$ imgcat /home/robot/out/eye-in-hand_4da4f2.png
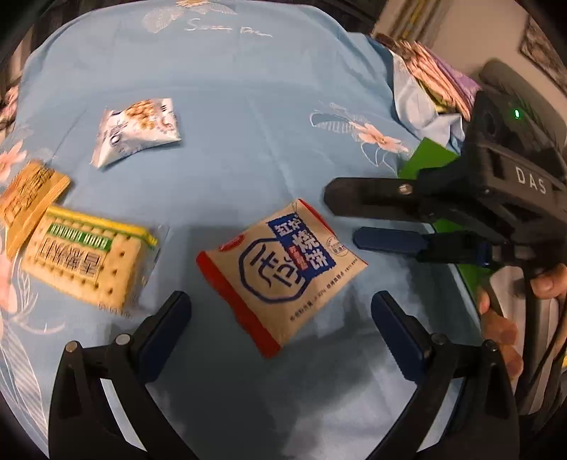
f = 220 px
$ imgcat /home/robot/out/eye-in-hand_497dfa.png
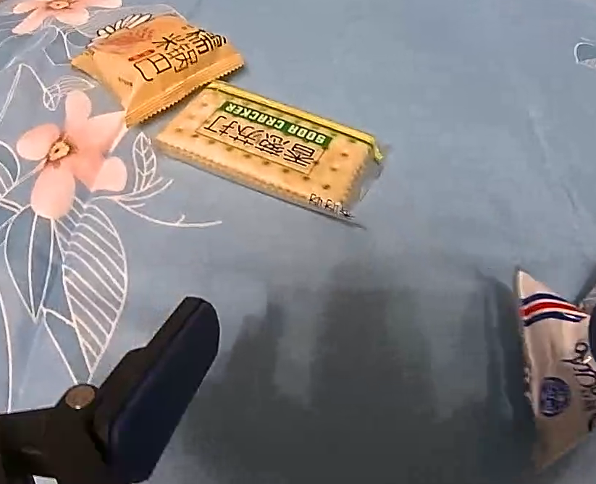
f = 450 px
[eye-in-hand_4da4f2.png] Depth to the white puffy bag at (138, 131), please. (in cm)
It's 13.7 cm away.
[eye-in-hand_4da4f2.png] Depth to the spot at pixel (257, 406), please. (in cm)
Close to 8.3 cm.
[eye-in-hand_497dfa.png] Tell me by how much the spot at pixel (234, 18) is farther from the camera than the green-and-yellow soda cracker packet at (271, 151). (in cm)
Around 10.6 cm deeper.
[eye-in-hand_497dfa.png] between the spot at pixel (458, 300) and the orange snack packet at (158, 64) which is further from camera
The orange snack packet at (158, 64), it's more distant.
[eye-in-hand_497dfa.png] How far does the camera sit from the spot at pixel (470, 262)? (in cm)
The spot at pixel (470, 262) sits about 18.9 cm away.
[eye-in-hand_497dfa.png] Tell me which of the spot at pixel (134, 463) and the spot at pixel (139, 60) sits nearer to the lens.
The nearer one is the spot at pixel (134, 463).
